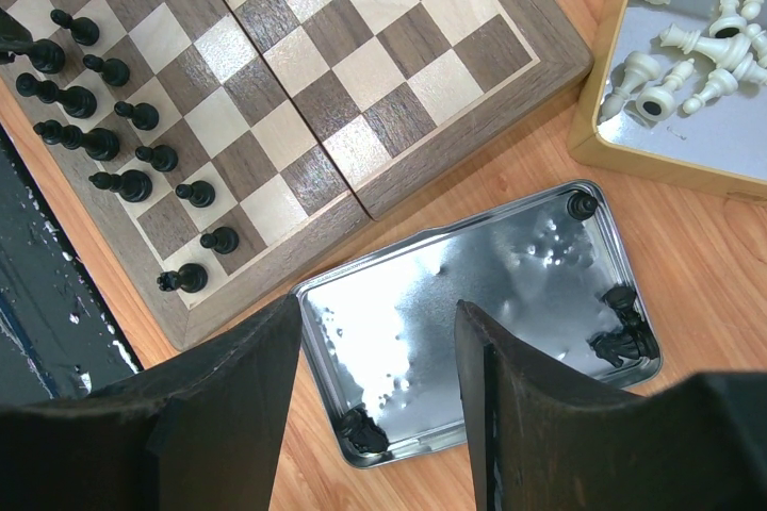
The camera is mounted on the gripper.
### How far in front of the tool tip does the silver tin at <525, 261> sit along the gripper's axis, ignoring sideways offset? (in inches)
approx. 3.4 in

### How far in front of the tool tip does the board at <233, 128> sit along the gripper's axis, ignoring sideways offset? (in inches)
approx. 5.5 in

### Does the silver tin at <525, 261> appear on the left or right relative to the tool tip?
right

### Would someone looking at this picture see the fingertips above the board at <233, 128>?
no

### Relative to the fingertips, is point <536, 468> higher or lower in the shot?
lower

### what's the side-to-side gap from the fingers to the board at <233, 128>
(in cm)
8.6 cm left

